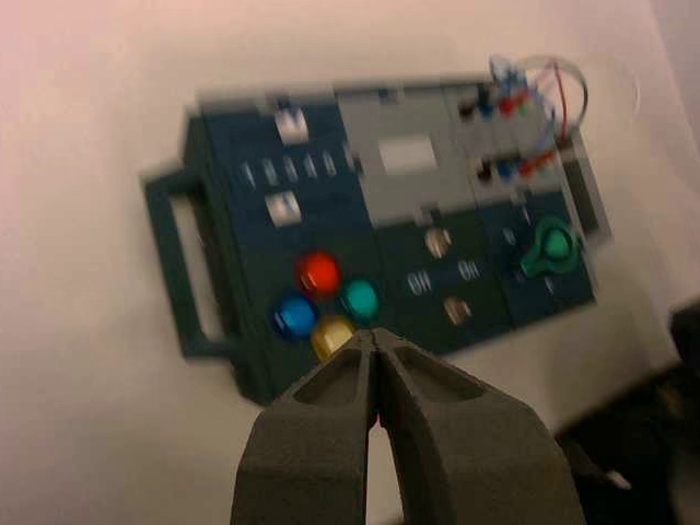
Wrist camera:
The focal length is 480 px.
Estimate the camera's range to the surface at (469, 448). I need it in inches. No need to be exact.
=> About 3 inches.
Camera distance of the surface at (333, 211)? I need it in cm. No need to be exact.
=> About 34 centimetres.
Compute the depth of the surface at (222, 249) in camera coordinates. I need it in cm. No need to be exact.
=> About 31 centimetres.
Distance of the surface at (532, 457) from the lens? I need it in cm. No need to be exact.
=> About 7 centimetres.
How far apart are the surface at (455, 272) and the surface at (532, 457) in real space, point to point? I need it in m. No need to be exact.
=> About 0.30 metres.
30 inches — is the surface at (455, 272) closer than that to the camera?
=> Yes.
